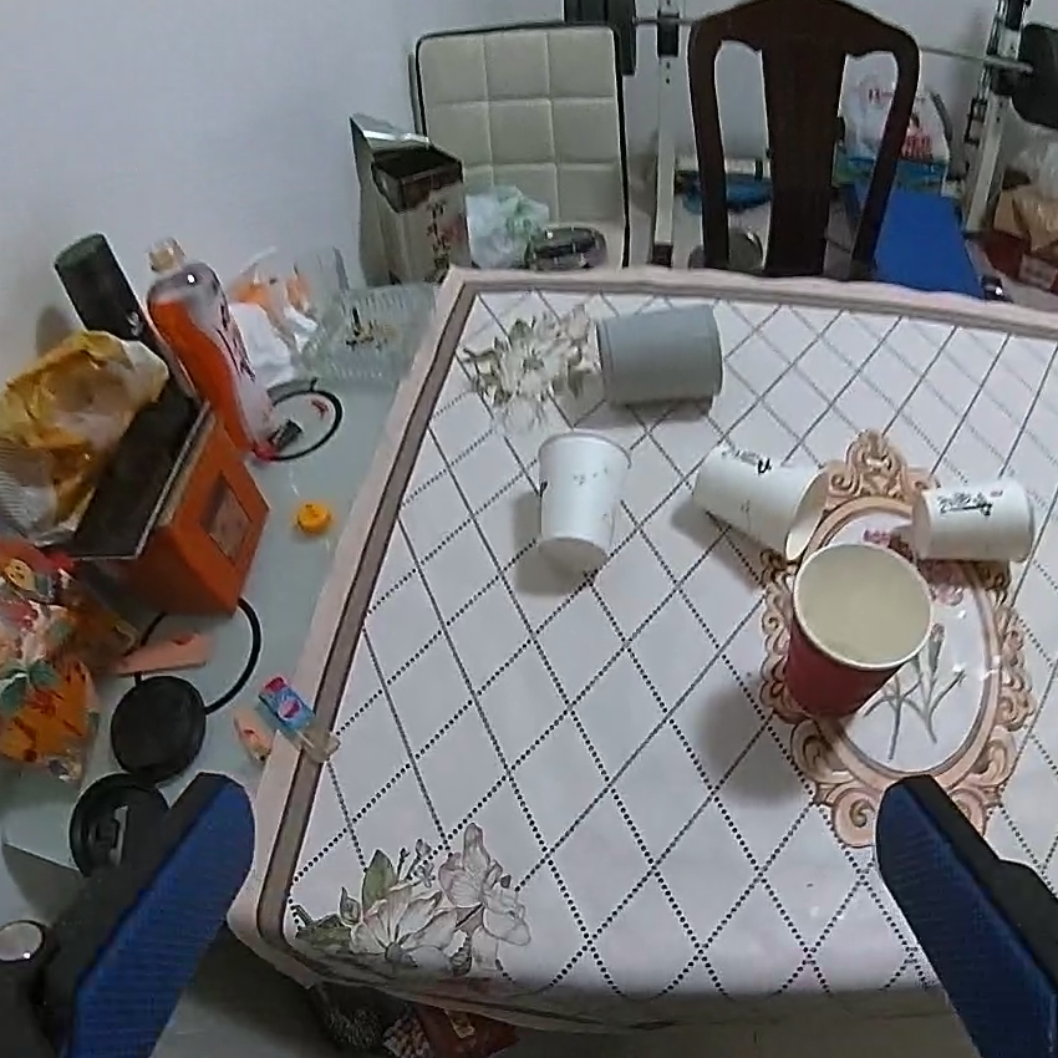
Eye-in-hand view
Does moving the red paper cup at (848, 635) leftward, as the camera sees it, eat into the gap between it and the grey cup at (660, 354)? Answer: yes
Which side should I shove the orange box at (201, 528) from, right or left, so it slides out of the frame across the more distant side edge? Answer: left
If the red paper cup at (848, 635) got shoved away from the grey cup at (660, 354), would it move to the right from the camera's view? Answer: yes
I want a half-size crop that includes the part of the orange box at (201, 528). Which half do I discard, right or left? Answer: right
